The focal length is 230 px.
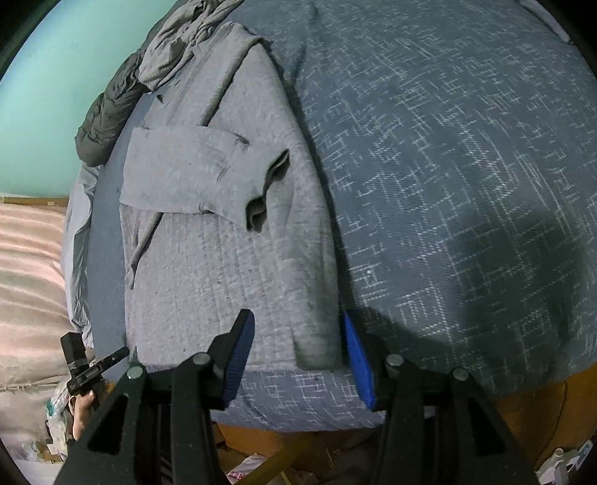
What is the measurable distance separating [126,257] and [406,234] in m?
0.510

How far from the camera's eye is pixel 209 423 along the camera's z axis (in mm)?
49

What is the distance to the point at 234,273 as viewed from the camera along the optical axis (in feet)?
0.608

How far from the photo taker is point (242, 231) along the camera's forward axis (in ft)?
0.620

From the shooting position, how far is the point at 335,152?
153mm

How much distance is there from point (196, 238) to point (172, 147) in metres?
0.180

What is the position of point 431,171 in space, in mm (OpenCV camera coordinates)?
(74, -41, 110)

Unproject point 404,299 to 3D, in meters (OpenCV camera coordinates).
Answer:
(0.055, 0.029, 0.109)

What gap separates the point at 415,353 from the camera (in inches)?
3.90

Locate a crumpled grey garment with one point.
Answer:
(178, 44)

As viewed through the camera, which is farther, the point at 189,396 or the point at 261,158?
the point at 261,158

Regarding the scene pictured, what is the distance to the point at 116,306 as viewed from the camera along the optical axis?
17.46 inches

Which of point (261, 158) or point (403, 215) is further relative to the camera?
point (261, 158)

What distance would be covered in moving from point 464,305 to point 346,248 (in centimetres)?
7.5

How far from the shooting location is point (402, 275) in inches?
4.41

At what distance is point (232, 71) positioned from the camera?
242 millimetres

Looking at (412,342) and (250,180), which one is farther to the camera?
(250,180)

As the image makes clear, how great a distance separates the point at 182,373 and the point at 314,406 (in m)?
0.106

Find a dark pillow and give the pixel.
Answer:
(107, 116)
